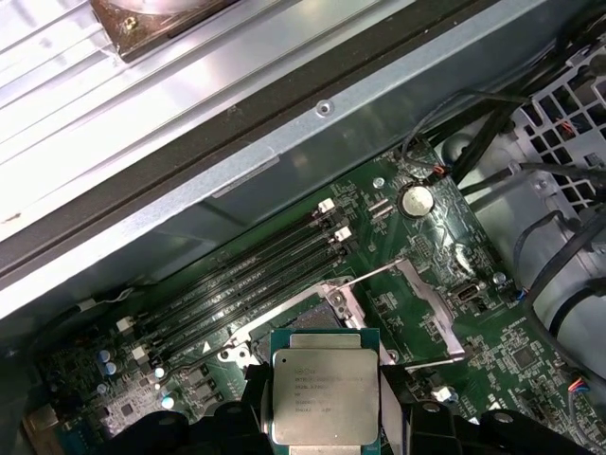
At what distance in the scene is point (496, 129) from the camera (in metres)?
0.257

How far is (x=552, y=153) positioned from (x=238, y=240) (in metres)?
0.214

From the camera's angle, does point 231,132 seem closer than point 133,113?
Yes

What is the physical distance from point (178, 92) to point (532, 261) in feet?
0.929

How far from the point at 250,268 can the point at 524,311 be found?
181 millimetres

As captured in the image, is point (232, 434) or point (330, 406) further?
point (330, 406)

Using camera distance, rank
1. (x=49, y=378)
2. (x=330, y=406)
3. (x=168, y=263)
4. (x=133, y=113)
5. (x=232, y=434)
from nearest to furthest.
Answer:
(x=232, y=434), (x=330, y=406), (x=168, y=263), (x=49, y=378), (x=133, y=113)

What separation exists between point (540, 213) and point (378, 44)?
0.718 ft

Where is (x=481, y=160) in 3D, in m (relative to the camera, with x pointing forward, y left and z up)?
(0.268, -0.128, 0.052)

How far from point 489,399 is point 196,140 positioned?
0.243 meters

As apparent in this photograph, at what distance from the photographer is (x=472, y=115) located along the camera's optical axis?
26.6 centimetres

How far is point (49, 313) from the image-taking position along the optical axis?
181 millimetres

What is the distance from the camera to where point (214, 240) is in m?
0.232

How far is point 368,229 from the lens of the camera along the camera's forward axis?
25.0 cm

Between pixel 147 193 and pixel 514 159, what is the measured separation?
0.258m

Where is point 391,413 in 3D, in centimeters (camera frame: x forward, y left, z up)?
(12.4, -2.9, -6.0)

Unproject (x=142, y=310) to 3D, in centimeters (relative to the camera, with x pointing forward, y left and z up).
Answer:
(24.8, 10.7, -5.2)

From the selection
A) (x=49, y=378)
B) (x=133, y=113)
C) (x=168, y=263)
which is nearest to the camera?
(x=168, y=263)

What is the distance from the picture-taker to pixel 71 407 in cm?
23.7

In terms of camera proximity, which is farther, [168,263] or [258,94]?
[168,263]

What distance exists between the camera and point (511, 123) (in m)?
0.261

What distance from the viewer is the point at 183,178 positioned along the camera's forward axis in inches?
4.07

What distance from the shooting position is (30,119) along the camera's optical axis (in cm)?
28.0
